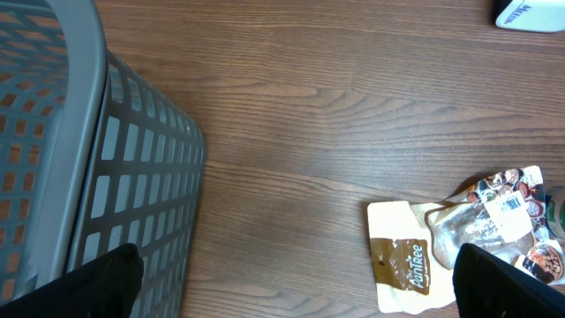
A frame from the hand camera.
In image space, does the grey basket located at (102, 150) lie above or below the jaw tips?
above
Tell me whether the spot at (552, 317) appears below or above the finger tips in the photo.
below
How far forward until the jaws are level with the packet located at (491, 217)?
19.9 centimetres
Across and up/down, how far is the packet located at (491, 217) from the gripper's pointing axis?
right: 24.4 centimetres, down: 13.5 centimetres
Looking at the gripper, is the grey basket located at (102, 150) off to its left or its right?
left
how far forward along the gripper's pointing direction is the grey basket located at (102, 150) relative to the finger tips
7.9 centimetres
